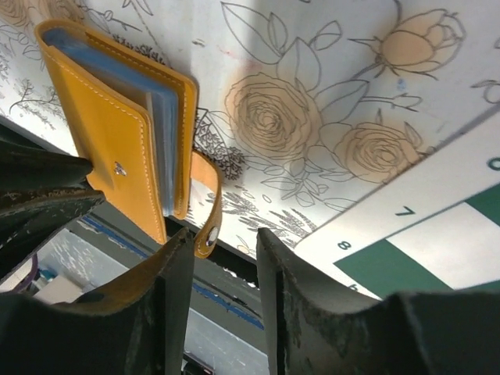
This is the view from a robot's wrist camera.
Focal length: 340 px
Query: Tell me the sideways offset of the strap located at <205, 172> relative to the end effector. Give it in cm.
Result: 1.0 to the left
Query: Tell me the sideways offset of the chequered board located at <482, 246> relative to the end effector. Give it in cm.
Result: 9.3 to the right
Query: Tell me the sideways offset of the card holder located at <112, 124> relative to the end effector. Give it in cm.
Result: 4.8 to the left
Query: What is the forward (approach-axis) distance from the jaw tips to the strap located at <205, 172> (cm)?
Result: 3.9
Query: Would a 5.4 cm advance of the TCP along its approach vector fall short of the card holder located at <112, 124>? True or false?
Result: false
Query: If I'm looking through this camera, how far away is the chequered board located at <482, 246> (cm)?
Result: 12.0
